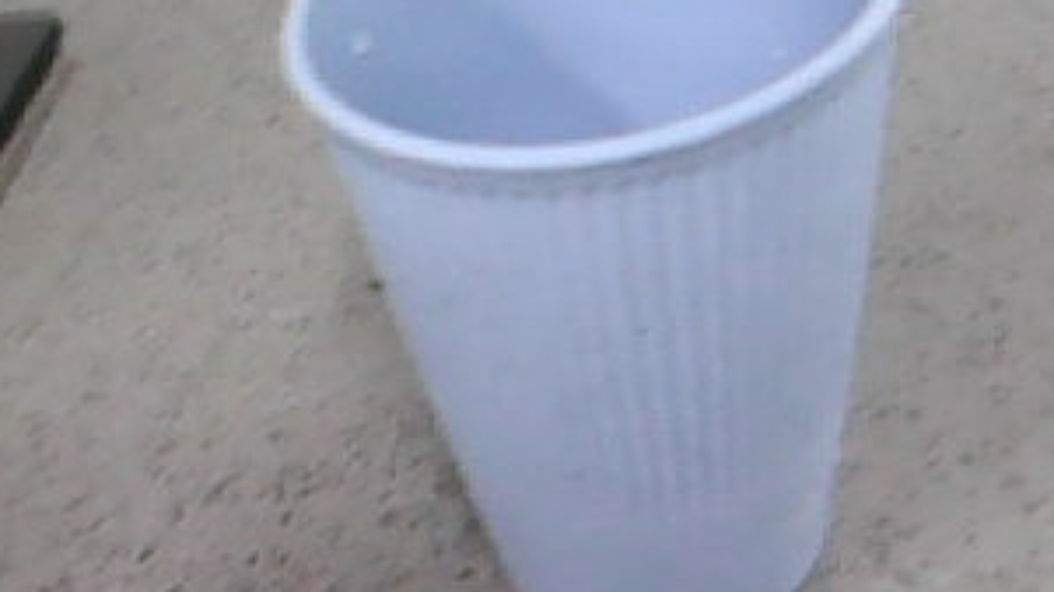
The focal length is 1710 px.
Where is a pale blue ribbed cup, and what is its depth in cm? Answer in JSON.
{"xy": [593, 68], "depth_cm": 27.0}
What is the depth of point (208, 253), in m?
0.390
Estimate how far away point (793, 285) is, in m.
0.218
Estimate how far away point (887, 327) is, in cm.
32.5
